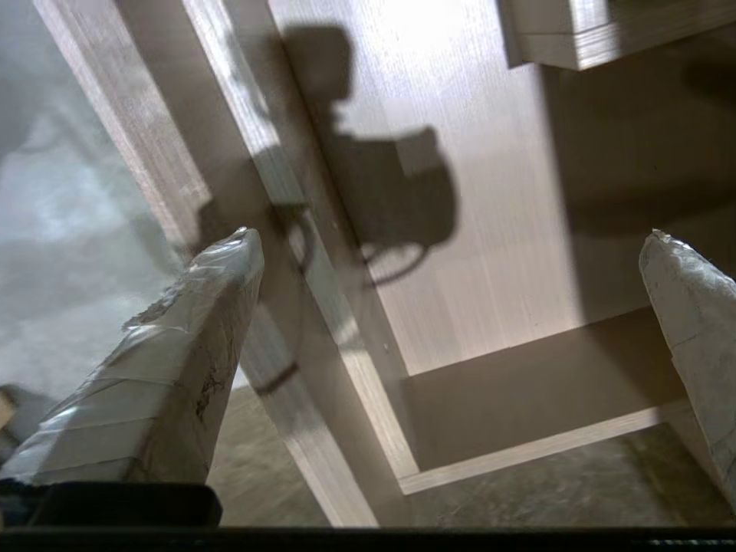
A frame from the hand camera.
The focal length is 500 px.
Question: For this image, determine the depth of the point at x=116, y=198. Answer in cm.
Answer: 68.6 cm.

Question: Where along the depth axis is the point at x=294, y=487, counting from the camera (cm)?
Answer: 59.9 cm.

Question: How far is the point at x=63, y=129 from me, looking through this camera (cm)?
Answer: 64.8 cm.

Question: camera to the point at x=419, y=305 distance pls
Answer in cm.
Answer: 46.3 cm.

Question: From this vantage point, how far off is the point at x=488, y=235 (cm)?
Answer: 43.4 cm.

Question: depth from camera for the point at x=458, y=223
Answer in cm.
Answer: 42.9 cm.

Question: What's the z-distance of the point at x=590, y=148 from the camera (cm)?
Answer: 40.1 cm.

